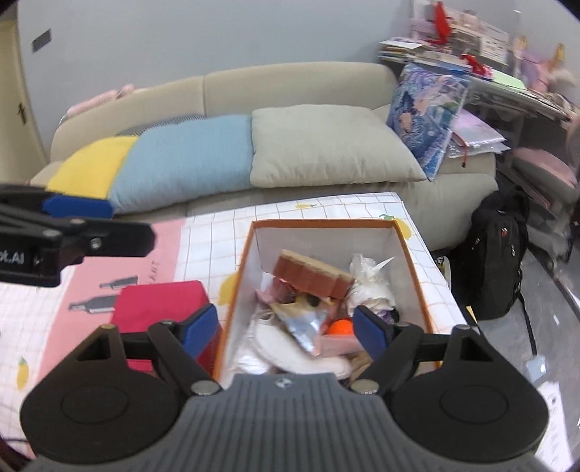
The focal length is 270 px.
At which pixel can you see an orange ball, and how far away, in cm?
(341, 327), 31.8 cm

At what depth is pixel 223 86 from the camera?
3.560ft

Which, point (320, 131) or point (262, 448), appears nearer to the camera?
point (262, 448)

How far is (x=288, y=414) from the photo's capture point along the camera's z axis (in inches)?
1.84

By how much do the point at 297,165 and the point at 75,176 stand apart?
27.20 inches

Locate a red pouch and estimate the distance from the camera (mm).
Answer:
(160, 305), 278 mm

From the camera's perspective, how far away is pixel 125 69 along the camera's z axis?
1053 mm

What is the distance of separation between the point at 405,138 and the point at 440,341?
2.713ft

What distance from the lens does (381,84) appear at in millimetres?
1126

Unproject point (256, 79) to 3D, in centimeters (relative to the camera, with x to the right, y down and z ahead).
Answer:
(-13.9, -75.7, 108.9)

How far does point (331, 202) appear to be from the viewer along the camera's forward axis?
59.8 cm

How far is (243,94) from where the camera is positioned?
3.620 ft

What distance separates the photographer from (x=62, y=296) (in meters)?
0.440

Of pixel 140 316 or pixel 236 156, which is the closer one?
pixel 140 316

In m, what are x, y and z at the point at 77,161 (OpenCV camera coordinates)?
(-0.732, -0.287, 0.710)

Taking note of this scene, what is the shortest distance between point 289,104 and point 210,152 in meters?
0.670

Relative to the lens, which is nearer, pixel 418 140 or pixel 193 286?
pixel 193 286

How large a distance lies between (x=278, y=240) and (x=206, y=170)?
1.079 feet

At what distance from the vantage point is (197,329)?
0.106 m

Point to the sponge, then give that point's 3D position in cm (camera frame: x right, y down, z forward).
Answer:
(314,278), at (3.0, 3.7, 29.1)

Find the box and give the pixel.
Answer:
(232,291)
